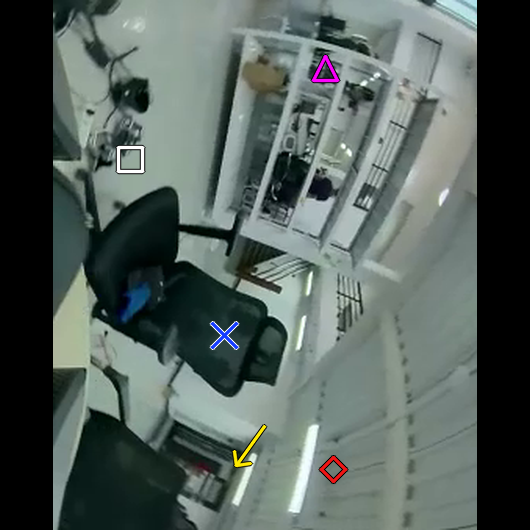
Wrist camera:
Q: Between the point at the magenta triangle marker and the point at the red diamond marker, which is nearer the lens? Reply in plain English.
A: Looks like the point at the red diamond marker.
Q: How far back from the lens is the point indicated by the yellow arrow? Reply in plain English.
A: Its depth is about 5.22 metres.
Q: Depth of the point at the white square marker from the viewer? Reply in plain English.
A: It's about 1.15 metres away.
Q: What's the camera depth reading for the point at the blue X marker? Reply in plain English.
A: Approximately 1.04 metres.
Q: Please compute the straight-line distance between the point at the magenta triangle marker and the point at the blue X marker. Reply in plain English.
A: ~4.27 metres
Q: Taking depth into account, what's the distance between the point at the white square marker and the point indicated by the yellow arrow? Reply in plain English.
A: I'd say 7.23 metres.
